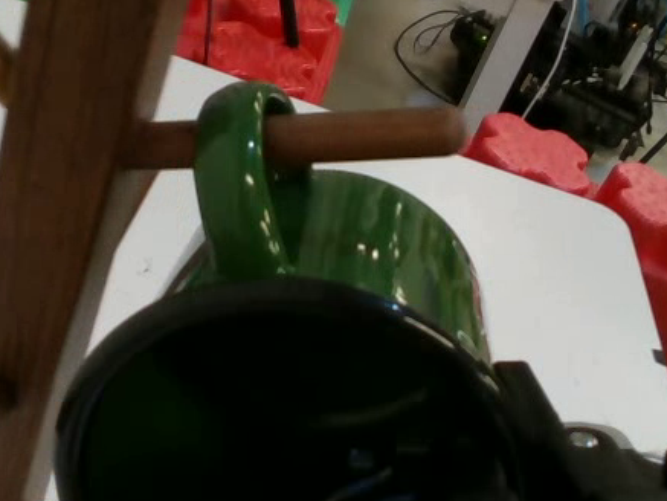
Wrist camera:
Under 200cm from the camera, the spot at pixel (x=396, y=162)? True or false? -> true
From the camera, how far is the peg at pixel (x=362, y=135)? -> approximately 16cm
I need to know which is nearer the camera, the spot at pixel (x=603, y=55) or the spot at pixel (x=80, y=8). -> the spot at pixel (x=80, y=8)
What's the depth of the spot at pixel (x=644, y=222) in this frame? -> approximately 94cm
What distance is the spot at pixel (x=594, y=115) from the camera at? -> approximately 207cm
am i right that the spot at pixel (x=150, y=139) is further from camera than the spot at pixel (x=118, y=274)
True or false? -> false
What's the straight distance from the spot at pixel (x=118, y=274) over to the peg at pixel (x=362, y=135)? -> approximately 42cm
